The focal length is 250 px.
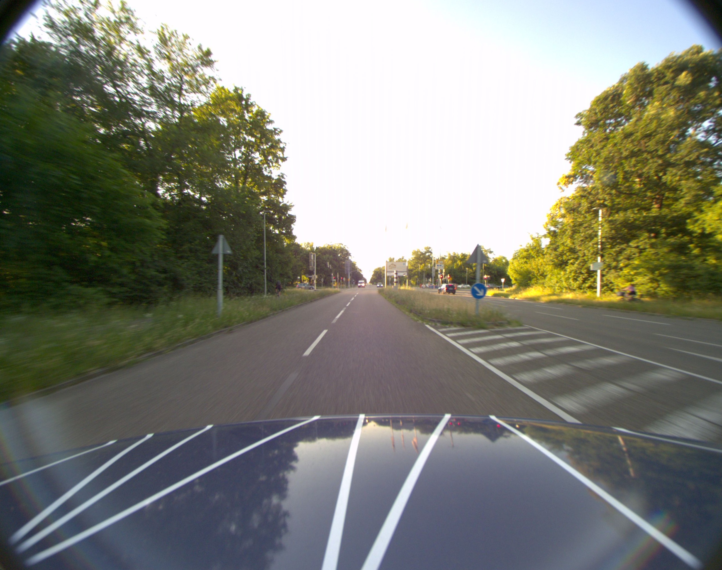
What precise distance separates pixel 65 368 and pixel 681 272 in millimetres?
30381

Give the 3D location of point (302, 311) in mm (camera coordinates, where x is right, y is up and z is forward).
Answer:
(-3675, -1460, 15489)

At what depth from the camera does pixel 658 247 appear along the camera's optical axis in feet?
62.1

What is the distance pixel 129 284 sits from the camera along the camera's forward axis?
10756 mm

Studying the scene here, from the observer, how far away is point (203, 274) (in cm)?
1522

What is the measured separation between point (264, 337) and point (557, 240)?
3511 cm

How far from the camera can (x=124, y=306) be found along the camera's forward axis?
433 inches

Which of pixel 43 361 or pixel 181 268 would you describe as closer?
pixel 43 361

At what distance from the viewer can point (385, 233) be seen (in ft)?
126

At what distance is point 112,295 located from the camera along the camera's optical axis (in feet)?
31.9

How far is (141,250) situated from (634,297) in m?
30.5

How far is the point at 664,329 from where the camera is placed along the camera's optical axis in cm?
1008

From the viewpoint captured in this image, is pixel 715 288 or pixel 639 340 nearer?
pixel 639 340

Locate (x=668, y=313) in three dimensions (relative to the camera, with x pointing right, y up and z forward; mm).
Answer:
(16911, -1396, 13997)

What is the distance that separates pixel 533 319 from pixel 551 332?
10.6ft

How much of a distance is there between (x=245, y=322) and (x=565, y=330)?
39.7 feet

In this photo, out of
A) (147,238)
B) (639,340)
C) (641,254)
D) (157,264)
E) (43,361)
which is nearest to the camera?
(43,361)

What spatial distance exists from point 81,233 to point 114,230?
6.17 feet

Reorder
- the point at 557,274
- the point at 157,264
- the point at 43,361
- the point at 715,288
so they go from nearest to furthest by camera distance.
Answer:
the point at 43,361, the point at 157,264, the point at 715,288, the point at 557,274

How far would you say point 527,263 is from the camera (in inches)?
1704

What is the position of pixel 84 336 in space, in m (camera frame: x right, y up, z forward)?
(-5.45, -0.96, 4.97)

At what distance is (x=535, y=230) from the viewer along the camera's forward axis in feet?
148

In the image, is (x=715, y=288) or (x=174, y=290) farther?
(x=715, y=288)
